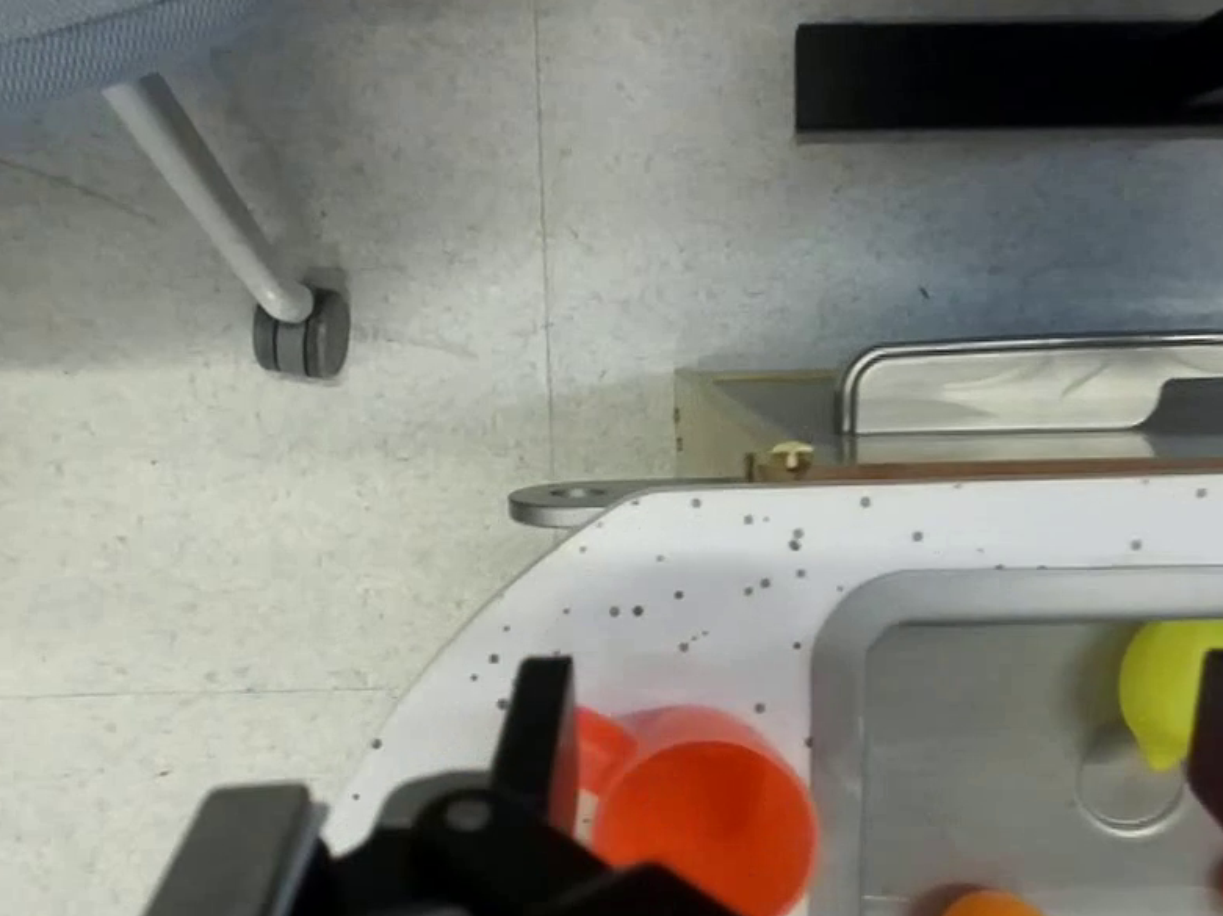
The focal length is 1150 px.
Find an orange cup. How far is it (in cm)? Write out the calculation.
Pixel: (708, 811)
Edges: (619, 768), (814, 849)
Span in pixels = √((814 - 619)² + (849 - 768)²) = 211 px
True span ≈ 5.2 cm
Depth = focal length · true span / span in pixels = 1150 · 5.2 / 211 = 28.3 cm
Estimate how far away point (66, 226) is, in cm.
82.4
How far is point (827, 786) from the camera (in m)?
0.320
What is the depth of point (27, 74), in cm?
40.2
